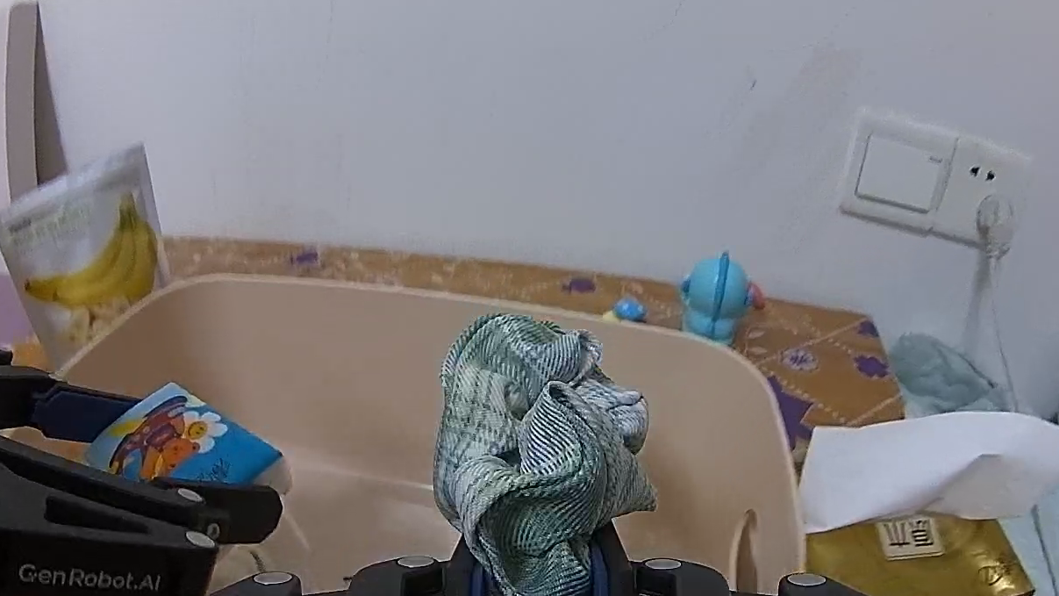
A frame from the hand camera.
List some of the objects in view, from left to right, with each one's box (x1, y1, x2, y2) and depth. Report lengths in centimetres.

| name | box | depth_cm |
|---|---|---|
| blue toy figurine | [680, 252, 754, 344] | 43.2 |
| white wall socket | [931, 135, 1030, 245] | 42.2 |

